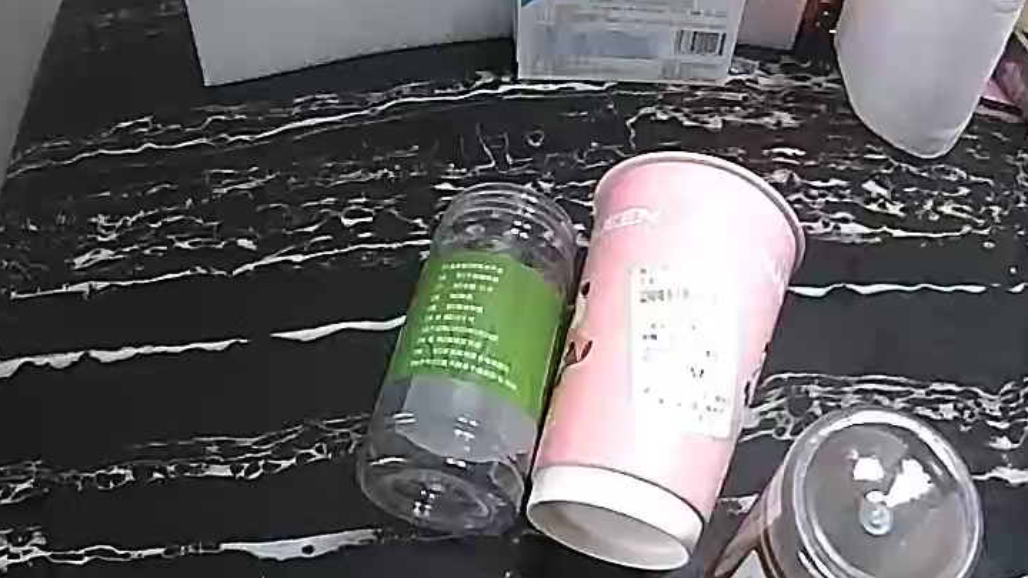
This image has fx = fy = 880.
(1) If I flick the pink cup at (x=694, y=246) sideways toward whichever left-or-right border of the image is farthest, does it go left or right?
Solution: Left
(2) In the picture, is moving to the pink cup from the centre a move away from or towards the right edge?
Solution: Towards
